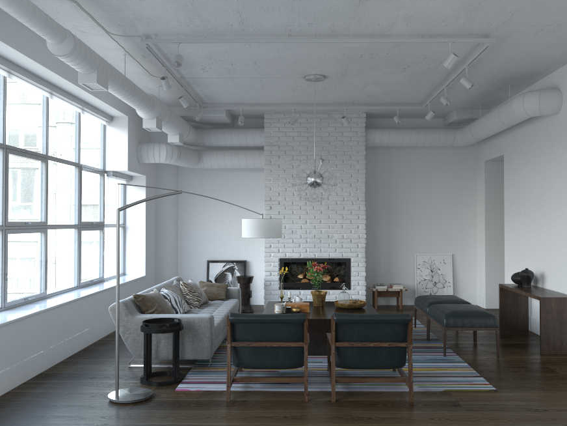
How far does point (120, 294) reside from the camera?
26.1 ft

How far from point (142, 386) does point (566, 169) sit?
5.07 m

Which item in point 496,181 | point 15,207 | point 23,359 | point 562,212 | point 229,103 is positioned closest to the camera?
point 23,359

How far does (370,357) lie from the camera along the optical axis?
15.5ft

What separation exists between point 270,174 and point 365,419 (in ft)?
18.8

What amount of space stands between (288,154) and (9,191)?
78.2ft

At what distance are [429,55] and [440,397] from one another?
3.53 metres

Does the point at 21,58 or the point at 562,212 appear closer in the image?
the point at 21,58

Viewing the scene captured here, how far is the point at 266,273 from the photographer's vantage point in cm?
940

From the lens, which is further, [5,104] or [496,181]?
[496,181]

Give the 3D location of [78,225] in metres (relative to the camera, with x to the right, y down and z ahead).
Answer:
(-2.58, 0.16, 7.33)

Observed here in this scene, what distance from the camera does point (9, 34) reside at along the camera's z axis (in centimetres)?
499

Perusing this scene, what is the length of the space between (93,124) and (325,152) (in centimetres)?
2700

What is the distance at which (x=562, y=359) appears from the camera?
19.4ft

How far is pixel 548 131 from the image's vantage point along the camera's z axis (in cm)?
695

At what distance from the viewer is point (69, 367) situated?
227 inches

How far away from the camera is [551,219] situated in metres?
6.86

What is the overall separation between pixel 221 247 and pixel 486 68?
17.5 feet

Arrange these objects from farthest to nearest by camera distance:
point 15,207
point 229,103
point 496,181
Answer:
point 15,207 → point 496,181 → point 229,103

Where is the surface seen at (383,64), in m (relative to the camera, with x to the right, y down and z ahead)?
(1.14, -1.69, 6.54)

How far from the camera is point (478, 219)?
9.82 m

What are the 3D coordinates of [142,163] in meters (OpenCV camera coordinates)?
(-2.19, -0.76, 8.99)

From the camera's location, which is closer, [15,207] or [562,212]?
[562,212]
